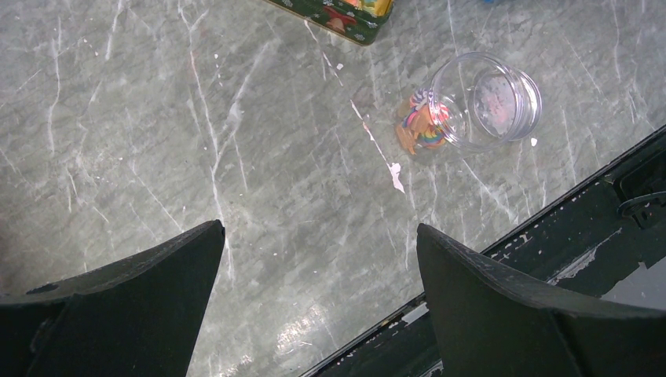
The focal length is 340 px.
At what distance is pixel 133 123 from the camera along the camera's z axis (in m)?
0.326

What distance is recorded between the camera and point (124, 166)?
322 millimetres

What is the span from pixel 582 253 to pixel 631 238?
71 mm

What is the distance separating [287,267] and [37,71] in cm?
30.0

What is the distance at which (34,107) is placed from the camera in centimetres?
31.3

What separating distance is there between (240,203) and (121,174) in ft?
0.378

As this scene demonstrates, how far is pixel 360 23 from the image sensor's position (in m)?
0.332

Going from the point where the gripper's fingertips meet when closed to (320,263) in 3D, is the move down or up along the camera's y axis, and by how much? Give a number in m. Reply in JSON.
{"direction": "down", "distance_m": 0.057}

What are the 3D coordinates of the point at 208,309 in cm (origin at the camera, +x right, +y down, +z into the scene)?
(-12.0, 11.5, 32.7)

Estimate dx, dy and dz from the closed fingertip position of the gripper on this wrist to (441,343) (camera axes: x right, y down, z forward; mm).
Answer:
(44, 35, -34)

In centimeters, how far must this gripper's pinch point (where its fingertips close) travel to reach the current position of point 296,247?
20.1

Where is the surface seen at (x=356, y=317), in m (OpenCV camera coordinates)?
(0.025, 0.131, 0.350)

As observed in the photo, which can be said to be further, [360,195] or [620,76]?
[620,76]

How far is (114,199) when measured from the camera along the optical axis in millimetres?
319

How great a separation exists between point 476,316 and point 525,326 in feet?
0.074

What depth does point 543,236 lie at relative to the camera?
390 mm

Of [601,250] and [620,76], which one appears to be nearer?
[601,250]

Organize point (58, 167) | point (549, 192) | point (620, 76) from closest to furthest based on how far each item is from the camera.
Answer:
1. point (58, 167)
2. point (549, 192)
3. point (620, 76)

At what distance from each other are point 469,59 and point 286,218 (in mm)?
277

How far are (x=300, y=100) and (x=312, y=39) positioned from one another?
69 millimetres

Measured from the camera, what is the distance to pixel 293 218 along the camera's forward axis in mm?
346

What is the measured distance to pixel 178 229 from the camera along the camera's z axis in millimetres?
327

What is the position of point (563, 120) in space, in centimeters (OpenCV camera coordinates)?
(28.0, -8.5, 40.6)

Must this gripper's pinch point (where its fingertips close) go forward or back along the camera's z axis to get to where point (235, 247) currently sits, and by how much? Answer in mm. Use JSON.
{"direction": "forward", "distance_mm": 185}

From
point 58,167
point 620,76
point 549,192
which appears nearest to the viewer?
point 58,167

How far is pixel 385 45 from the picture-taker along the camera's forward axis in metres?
0.374

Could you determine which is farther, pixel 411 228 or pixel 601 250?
pixel 601 250
